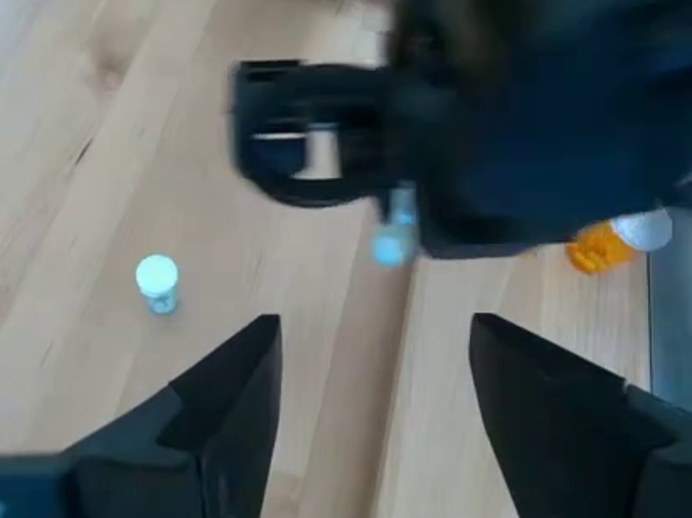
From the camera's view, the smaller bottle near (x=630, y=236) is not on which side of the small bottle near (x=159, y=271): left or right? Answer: left
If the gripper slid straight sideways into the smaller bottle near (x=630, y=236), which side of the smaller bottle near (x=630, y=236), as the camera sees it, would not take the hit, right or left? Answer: right
